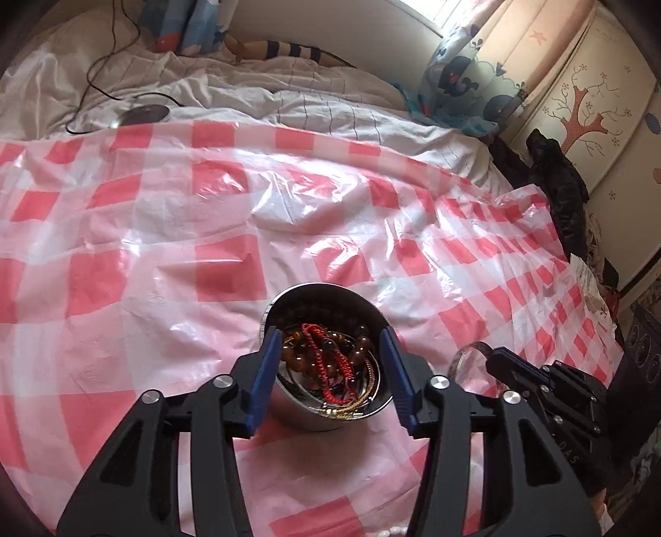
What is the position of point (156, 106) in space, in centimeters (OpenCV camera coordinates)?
(-27.2, -25.7, 27.1)

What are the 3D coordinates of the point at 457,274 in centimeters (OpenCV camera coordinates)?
(17.3, 0.7, 31.1)

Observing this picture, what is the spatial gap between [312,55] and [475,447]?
979 mm

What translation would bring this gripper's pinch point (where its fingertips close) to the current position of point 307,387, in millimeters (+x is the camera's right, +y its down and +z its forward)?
(-13, 42, 21)

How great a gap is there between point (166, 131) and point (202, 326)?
26.5cm

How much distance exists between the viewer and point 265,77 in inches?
17.64

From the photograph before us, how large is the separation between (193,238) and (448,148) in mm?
709

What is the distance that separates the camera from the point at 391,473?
0.445 feet

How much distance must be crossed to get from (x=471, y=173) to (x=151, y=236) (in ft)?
2.572

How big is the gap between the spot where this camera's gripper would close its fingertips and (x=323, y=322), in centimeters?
5.7

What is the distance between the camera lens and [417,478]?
13.5 centimetres

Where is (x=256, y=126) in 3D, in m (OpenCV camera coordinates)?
(-0.097, -0.192, 0.296)

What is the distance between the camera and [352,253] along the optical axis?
0.860 feet

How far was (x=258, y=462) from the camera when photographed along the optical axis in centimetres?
11.6

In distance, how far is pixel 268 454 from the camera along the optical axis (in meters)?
0.124

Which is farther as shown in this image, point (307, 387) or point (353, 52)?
point (353, 52)

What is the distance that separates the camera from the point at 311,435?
14.6 centimetres

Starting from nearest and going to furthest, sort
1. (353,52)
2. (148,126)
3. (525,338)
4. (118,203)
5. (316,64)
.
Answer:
(118,203) < (148,126) < (525,338) < (316,64) < (353,52)

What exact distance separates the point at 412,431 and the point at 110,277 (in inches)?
7.67

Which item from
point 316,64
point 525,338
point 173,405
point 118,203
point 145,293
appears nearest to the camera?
point 173,405

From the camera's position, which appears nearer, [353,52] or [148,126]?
[148,126]

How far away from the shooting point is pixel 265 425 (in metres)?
0.139

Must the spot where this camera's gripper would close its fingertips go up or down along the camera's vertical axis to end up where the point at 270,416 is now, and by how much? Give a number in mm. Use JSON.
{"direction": "down", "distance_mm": 62}

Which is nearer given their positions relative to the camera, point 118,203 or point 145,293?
point 145,293

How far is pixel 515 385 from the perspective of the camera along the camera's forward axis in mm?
121

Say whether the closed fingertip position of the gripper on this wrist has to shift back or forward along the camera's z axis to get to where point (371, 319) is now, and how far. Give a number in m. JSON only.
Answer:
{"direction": "forward", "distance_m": 0.056}

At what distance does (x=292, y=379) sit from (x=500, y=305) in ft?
0.988
